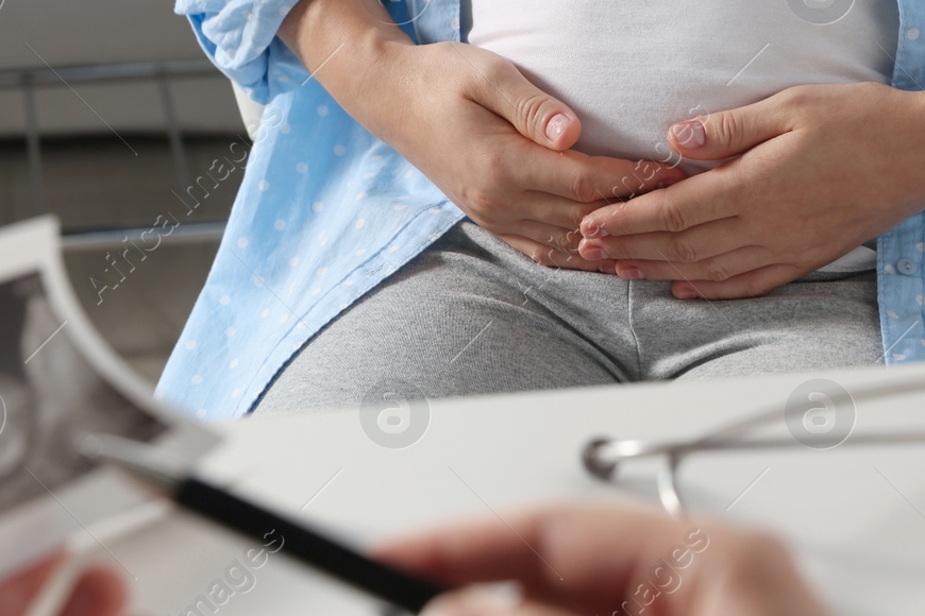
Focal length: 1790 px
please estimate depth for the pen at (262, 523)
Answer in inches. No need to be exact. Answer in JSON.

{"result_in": 16}

